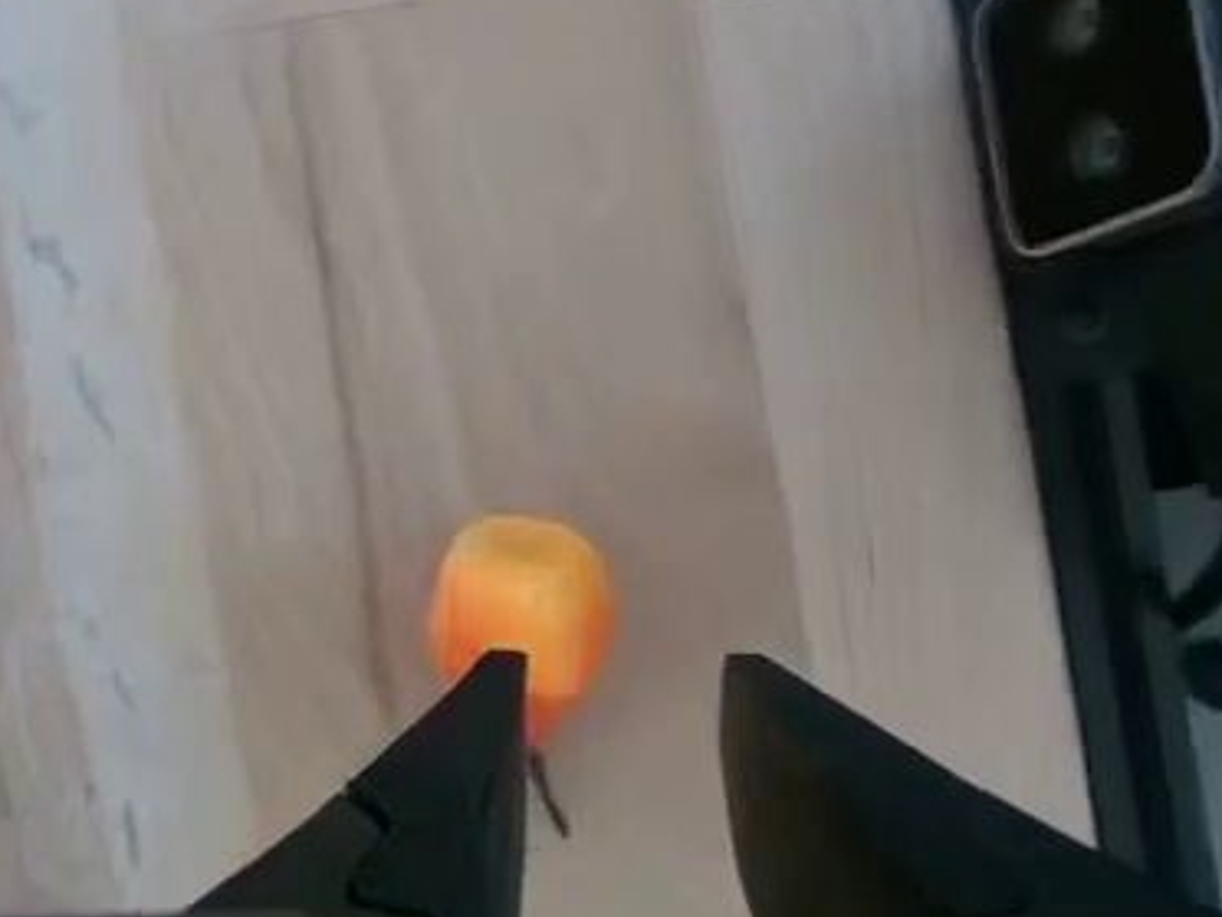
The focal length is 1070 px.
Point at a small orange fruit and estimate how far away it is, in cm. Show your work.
Location: (527, 576)
Endpoints: (448, 557), (597, 671)
Size in pixels = √((597 - 448)² + (671 - 557)²) = 188 px
Physical size ≈ 2.6 cm
Depth = focal length · physical size / size in pixels = 1070 · 2.6 / 188 = 14.8 cm
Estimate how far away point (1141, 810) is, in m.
0.175
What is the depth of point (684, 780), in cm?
16.9
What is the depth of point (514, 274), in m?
0.169
